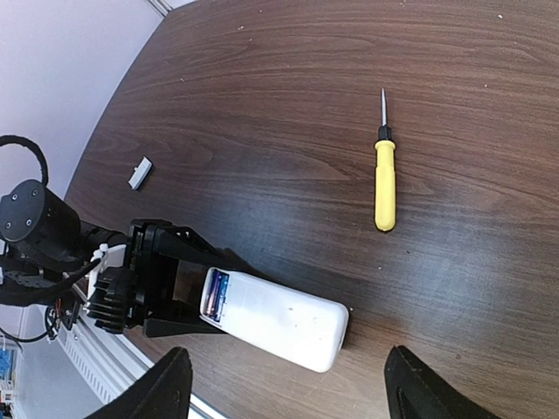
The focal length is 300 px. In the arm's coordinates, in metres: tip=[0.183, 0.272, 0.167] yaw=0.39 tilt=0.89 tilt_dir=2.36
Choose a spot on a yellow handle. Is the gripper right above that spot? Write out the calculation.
Yellow handle: at (385, 194)
Going straight down, the gripper lands at: (371, 336)
Error right in the image ~ 0.026 m
Error up in the image ~ 0.116 m
Image right, in the arm's axes = (cos(yaw), sin(yaw)) = (cos(0.39), sin(0.39)) = (0.925, 0.380)
Image up, in the arm's axes = (-sin(yaw), cos(yaw)) = (-0.380, 0.925)
Move = error right * image right + error up * image up = 0.026 * (0.925, 0.380) + 0.116 * (-0.380, 0.925) = (-0.020, 0.117) m
Target = tip + move = (0.183, 0.272) + (-0.020, 0.117) = (0.163, 0.389) m
Distance to move = sqrt((-0.020)**2 + 0.117**2) = 0.119 m
Lined up (within 0.02 m)? 0.119 >= 0.02, so no
